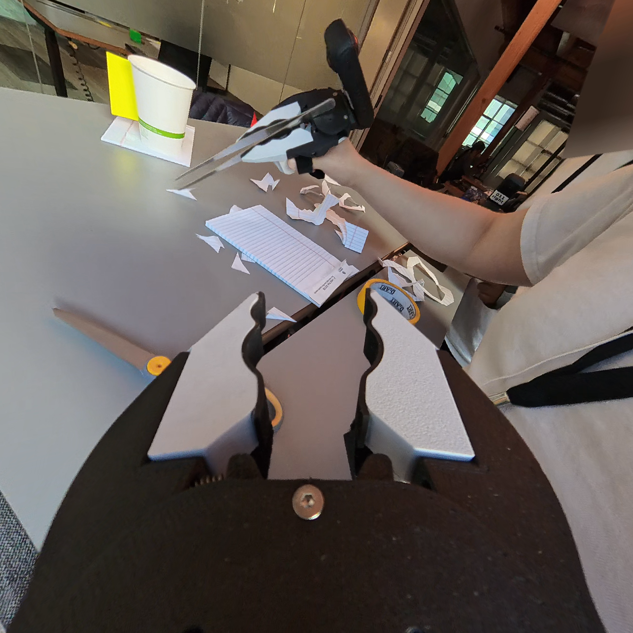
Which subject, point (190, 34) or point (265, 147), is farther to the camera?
point (190, 34)

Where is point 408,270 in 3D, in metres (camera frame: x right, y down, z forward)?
(0.185, -0.093, 0.533)

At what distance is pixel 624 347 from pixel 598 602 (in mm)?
157

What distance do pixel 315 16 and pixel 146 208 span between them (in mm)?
3176

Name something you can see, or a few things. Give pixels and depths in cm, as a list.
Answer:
- paper cup (161, 106): 41.4 cm
- tape roll (404, 301): 43.0 cm
- table (85, 219): 29.7 cm
- small paper triangle (183, 193): 41.2 cm

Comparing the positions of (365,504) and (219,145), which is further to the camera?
(219,145)

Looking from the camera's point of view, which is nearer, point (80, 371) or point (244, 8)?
point (80, 371)

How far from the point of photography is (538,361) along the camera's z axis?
9.32 inches

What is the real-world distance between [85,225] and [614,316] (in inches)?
19.70

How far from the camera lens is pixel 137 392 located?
0.669 feet

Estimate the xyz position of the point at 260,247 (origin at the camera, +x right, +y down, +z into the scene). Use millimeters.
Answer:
(-82, -102, 390)

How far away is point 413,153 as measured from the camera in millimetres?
3046

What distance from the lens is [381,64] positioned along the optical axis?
11.648ft

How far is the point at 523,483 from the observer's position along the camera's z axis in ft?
0.184

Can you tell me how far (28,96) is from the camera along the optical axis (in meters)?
0.419

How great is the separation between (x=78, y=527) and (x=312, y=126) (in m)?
0.436

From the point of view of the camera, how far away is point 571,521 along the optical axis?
0.174 m

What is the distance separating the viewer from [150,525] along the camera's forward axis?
47 millimetres
